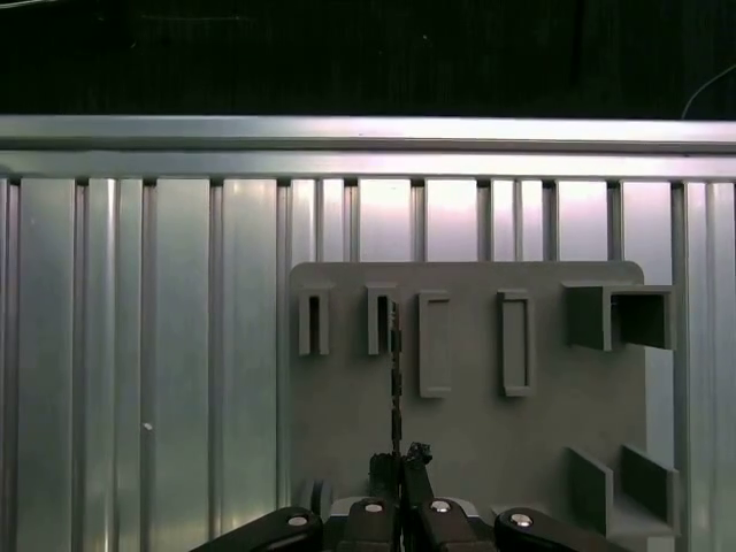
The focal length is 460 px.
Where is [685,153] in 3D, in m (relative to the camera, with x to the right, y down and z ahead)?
(0.197, -0.079, 0.277)

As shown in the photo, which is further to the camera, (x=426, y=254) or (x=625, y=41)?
(x=625, y=41)

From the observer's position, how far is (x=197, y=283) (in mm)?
265

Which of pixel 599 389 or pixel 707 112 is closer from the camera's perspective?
pixel 599 389

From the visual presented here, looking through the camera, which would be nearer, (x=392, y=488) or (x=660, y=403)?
(x=392, y=488)

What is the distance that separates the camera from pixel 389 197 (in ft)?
0.883

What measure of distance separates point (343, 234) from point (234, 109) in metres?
0.931

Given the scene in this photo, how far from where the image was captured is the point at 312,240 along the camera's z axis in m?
0.268

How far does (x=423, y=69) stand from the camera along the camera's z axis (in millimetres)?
1086

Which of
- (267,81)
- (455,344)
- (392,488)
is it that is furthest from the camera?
(267,81)

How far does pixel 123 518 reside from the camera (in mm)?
263

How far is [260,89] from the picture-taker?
106.8 cm

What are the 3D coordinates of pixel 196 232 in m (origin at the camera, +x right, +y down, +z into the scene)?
(-0.099, -0.029, 0.266)

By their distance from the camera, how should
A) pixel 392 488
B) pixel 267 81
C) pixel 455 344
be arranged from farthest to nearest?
pixel 267 81 > pixel 455 344 > pixel 392 488

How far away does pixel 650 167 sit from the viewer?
0.897ft

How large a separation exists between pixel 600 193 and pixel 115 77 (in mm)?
1155

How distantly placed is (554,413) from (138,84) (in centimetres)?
115.9

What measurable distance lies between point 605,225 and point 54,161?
32.9 cm

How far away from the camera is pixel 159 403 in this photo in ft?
0.864

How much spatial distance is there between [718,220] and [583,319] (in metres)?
0.116

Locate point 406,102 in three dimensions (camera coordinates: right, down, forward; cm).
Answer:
(9.6, -42.6, 108.1)

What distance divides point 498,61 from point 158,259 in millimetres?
1075

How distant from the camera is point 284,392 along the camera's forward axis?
0.265 meters
